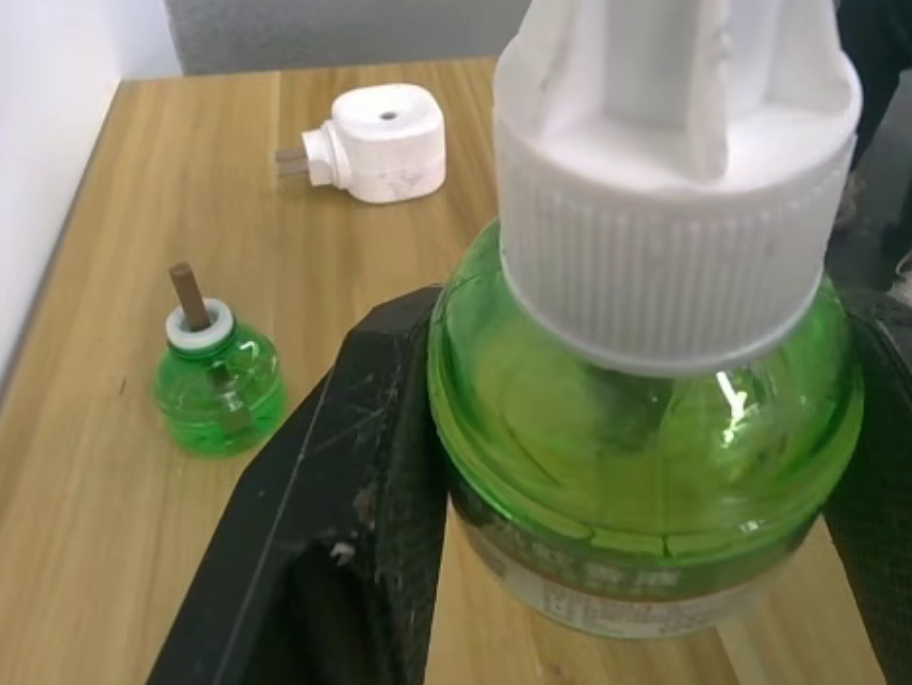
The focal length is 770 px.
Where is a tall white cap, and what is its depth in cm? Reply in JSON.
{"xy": [680, 86], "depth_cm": 5.5}
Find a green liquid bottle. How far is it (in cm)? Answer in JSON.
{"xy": [627, 503], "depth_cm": 6.3}
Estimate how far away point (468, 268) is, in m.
0.073
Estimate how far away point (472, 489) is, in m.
0.068
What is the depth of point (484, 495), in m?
0.067
